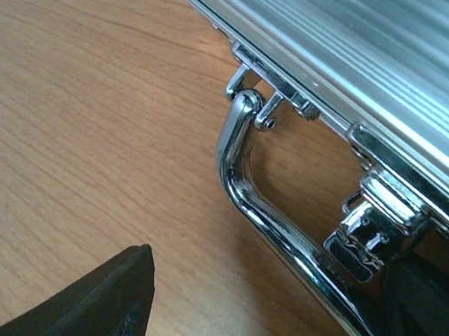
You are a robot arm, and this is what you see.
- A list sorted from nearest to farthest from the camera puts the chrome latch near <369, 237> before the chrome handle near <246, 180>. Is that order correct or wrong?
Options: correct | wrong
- correct
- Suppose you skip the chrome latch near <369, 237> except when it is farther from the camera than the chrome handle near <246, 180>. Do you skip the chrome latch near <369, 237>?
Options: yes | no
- yes
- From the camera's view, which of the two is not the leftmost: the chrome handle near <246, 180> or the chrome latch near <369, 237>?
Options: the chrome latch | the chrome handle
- the chrome latch
